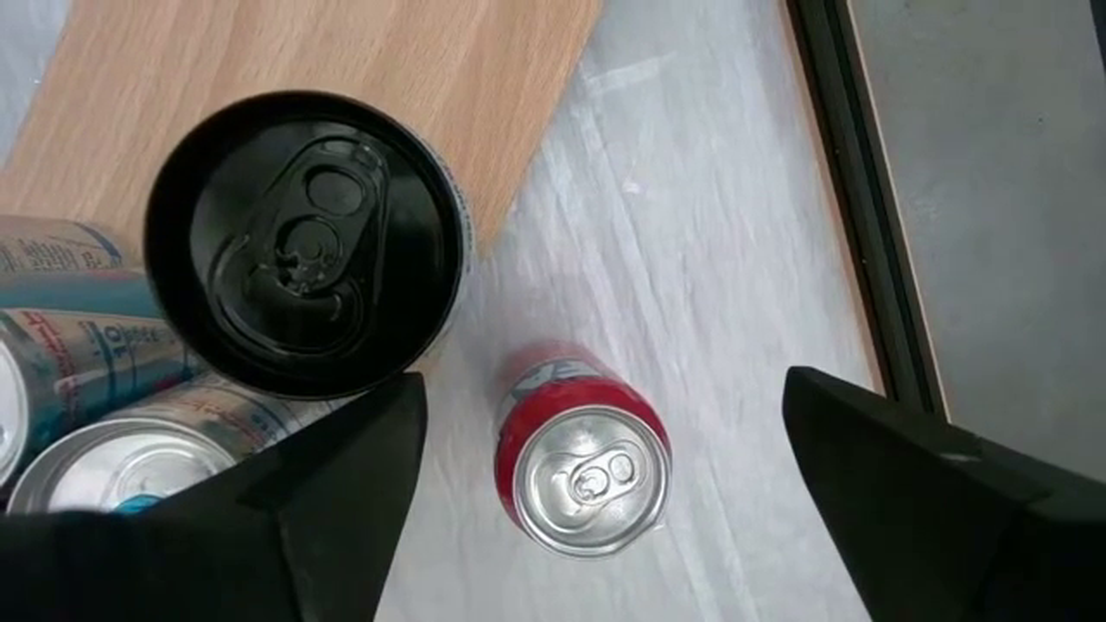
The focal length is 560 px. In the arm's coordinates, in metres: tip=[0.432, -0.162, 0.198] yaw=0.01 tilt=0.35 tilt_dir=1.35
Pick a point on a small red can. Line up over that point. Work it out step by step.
Small red can: pixel (581, 458)
Where the gripper would land: (540, 336)
Error right in the picture ≈ 0.007 m
Error up in the picture ≈ -0.034 m
Picture right, in the arm's axes = (cos(yaw), sin(yaw)) = (cos(0.01), sin(0.01)) = (1.000, 0.010)
Picture up, in the arm's axes = (-sin(yaw), cos(yaw)) = (-0.010, 1.000)
Move = error right * picture right + error up * picture up = 0.007 * (1.000, 0.010) + (-0.034) * (-0.010, 1.000) = (0.007, -0.034) m
Target = tip + move = (0.432, -0.162) + (0.007, -0.034) = (0.439, -0.196) m
Length of the move = sqrt(0.007^2 + (-0.034)^2) = 0.035 m
Lined up before moving (within 0.02 m)? 0.035 >= 0.02, so no
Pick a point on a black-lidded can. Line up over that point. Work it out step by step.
Black-lidded can: pixel (305, 242)
Where the gripper would land: (540, 336)
Error right in the picture ≈ -0.056 m
Error up in the picture ≈ 0.031 m
Picture right, in the arm's axes = (cos(yaw), sin(yaw)) = (cos(0.01), sin(0.01)) = (1.000, 0.010)
Picture up, in the arm's axes = (-sin(yaw), cos(yaw)) = (-0.010, 1.000)
Move = error right * picture right + error up * picture up = -0.056 * (1.000, 0.010) + 0.031 * (-0.010, 1.000) = (-0.056, 0.030) m
Target = tip + move = (0.432, -0.162) + (-0.056, 0.030) = (0.376, -0.132) m
Length of the move = sqrt((-0.056)^2 + 0.030^2) = 0.064 m
Lined up before moving (within 0.02 m)? 0.064 >= 0.02, so no
